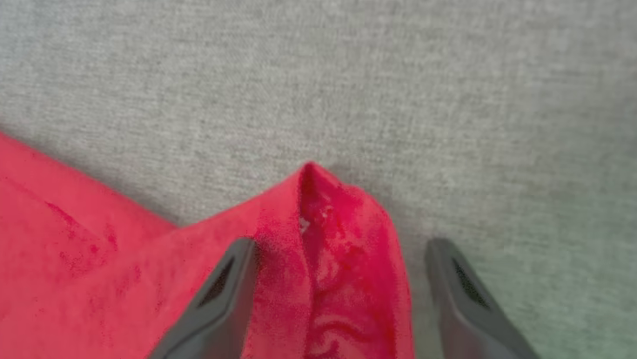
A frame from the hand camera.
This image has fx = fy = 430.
<question>Say the depth of the spot at (127, 179). Give it in inches.</question>
<answer>5.2</answer>
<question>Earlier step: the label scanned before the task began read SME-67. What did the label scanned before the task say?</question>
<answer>The scanned label read SME-67.</answer>
<question>How far is the spot at (405, 37) from where the picture was taken (inches)?</question>
<answer>4.4</answer>
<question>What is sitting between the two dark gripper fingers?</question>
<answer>A raised fold of red cloth</answer>
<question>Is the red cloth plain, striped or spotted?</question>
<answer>Plain</answer>
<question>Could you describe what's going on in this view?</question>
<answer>A bright red cloth lies folded and bunched up on a grey, woven-looking surface. Two dark gripper fingers reach in from the bottom edge, with a raised fold of the cloth between them.</answer>
